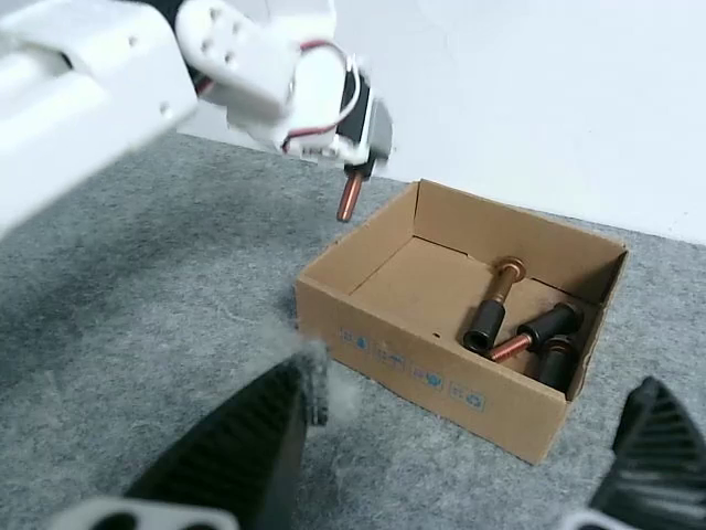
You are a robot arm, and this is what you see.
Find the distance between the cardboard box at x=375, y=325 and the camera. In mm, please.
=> 263
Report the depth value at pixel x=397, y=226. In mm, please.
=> 404
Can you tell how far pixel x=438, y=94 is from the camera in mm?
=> 467
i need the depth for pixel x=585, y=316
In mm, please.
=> 364
